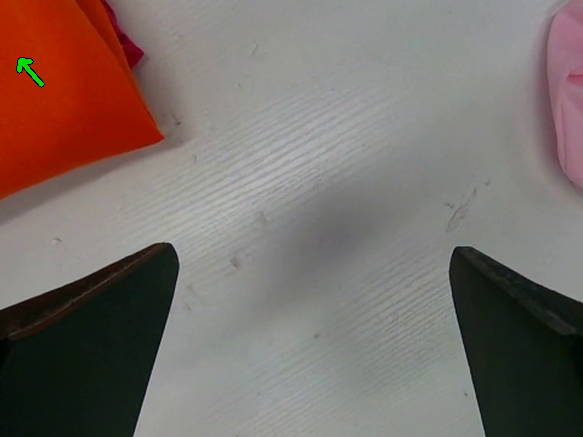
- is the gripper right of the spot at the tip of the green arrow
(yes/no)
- Yes
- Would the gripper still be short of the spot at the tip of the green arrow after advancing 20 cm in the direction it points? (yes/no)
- No
